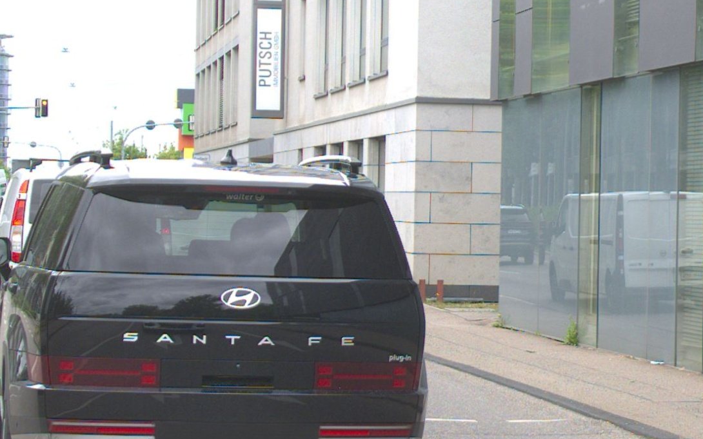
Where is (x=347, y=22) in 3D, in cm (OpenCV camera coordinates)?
(-8, -437, 4933)

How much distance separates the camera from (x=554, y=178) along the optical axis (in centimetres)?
2788

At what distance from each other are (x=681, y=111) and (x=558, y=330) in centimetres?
592

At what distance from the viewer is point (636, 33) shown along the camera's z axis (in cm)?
2359

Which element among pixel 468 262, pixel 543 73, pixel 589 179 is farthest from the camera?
pixel 468 262

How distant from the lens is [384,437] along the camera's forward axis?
8.93 metres

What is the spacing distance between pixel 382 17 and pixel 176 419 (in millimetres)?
35463

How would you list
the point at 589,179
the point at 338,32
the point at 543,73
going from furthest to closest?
the point at 338,32, the point at 543,73, the point at 589,179

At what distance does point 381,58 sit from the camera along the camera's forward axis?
4400 centimetres

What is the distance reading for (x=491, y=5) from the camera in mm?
36196

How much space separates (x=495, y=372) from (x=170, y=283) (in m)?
13.1

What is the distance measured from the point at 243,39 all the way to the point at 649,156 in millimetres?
50426

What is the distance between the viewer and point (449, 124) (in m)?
36.1

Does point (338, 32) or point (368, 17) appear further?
point (338, 32)

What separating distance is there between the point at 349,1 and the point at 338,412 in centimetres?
4088

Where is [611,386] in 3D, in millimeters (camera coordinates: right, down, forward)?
(2354, 1502, 19927)

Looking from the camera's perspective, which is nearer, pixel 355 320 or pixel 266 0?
pixel 355 320

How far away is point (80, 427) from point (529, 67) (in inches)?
836

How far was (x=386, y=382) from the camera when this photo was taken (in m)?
8.91

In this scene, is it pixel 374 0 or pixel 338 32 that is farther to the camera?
pixel 338 32

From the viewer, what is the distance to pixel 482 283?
36216 millimetres

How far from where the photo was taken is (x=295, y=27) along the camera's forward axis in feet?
180

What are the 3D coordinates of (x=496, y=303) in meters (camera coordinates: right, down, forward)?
(2.36, 1.36, 35.94)
